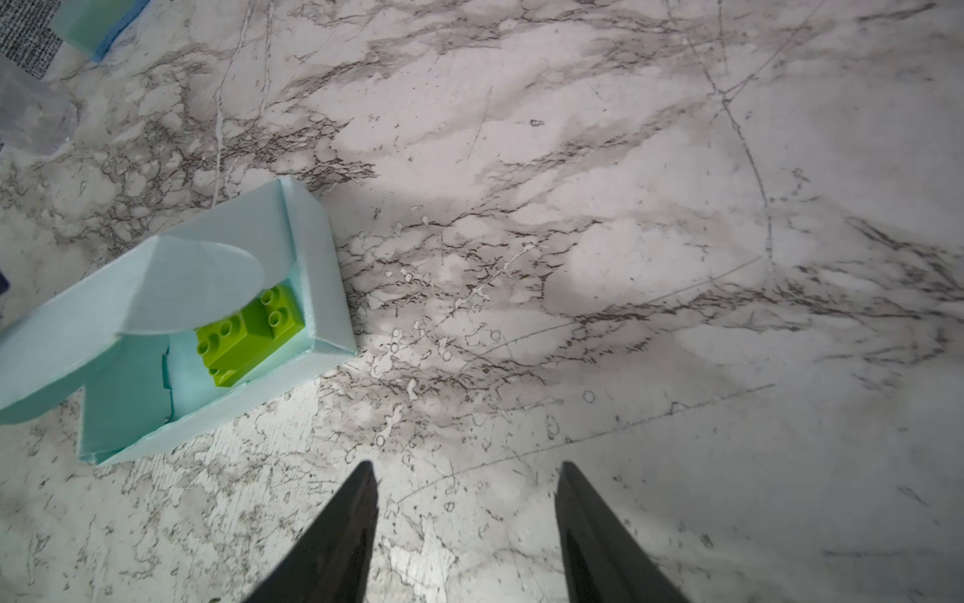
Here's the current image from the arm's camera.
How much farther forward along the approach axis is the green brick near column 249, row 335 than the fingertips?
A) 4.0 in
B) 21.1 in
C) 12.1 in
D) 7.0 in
A
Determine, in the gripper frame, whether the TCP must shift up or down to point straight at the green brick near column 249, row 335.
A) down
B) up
A
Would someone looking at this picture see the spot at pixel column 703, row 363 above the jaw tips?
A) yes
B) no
A
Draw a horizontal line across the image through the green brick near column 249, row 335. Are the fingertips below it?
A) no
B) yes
B
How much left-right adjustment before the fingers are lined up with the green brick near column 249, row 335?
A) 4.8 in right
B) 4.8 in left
B
